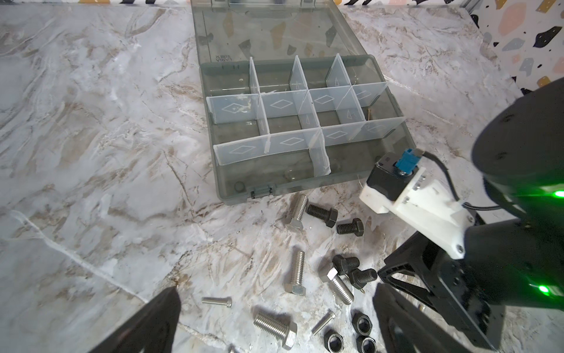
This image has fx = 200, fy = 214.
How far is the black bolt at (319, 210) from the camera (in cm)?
26.5
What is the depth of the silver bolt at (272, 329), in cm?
22.3
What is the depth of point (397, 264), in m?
0.205
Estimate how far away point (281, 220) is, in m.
0.287
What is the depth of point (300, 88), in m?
0.318
